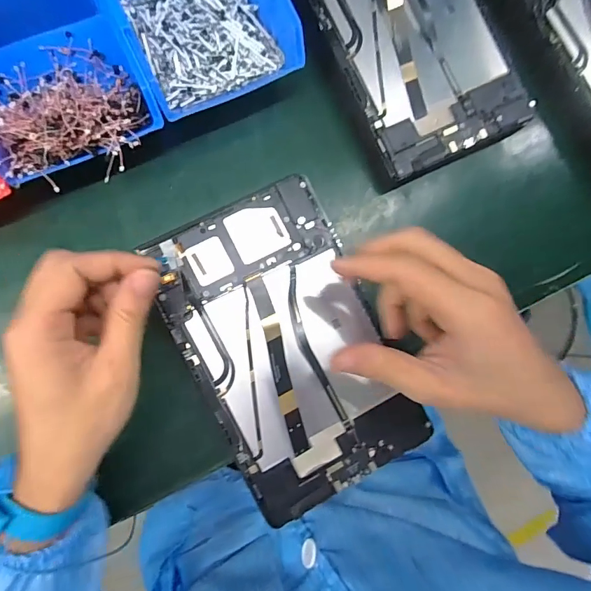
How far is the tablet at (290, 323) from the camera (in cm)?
32.7
